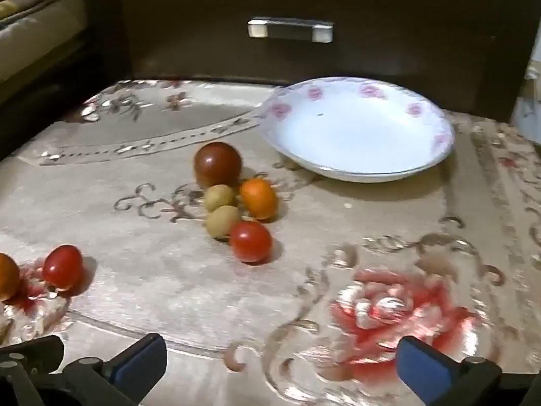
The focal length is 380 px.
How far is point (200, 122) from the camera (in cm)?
38.6
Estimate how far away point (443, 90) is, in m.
0.38
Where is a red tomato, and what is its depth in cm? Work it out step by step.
Location: (251, 241)
Endpoints: (229, 242), (272, 242)
Size in pixels = 272 - 229 = 43 px
Physical size ≈ 2.9 cm
Depth = focal length * physical size / size in pixels = 380 * 2.9 / 43 = 25.6 cm
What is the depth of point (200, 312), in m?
0.23
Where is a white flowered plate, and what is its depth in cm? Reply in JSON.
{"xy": [349, 129], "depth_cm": 36.8}
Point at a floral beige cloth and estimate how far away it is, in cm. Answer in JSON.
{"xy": [459, 255], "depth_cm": 26.2}
